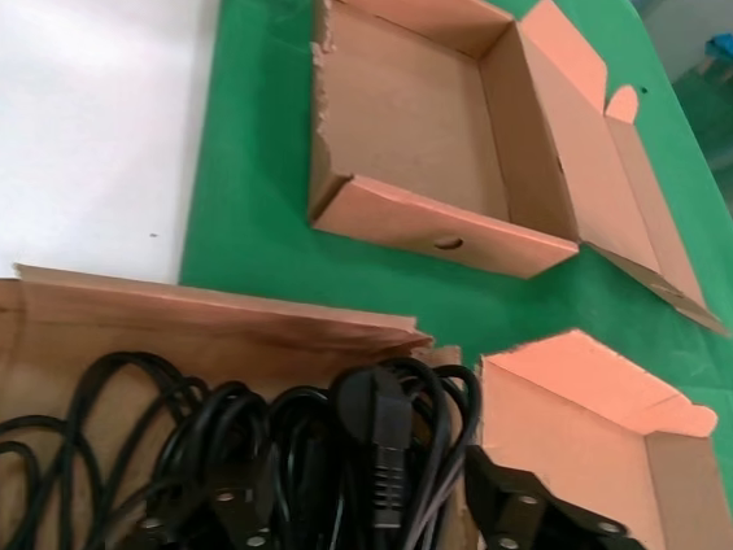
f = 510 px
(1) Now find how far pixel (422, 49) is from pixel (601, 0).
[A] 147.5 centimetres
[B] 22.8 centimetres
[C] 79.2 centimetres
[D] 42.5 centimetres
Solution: [D] 42.5 centimetres
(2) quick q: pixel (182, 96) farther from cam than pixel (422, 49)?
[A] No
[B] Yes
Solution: [A] No
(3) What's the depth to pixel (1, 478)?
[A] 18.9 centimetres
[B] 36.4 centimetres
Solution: [A] 18.9 centimetres
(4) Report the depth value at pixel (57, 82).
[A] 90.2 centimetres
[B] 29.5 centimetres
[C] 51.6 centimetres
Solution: [B] 29.5 centimetres
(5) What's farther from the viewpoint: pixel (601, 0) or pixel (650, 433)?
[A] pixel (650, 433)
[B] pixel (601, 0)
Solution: [B] pixel (601, 0)
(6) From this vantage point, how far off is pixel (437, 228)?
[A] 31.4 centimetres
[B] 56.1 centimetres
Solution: [A] 31.4 centimetres
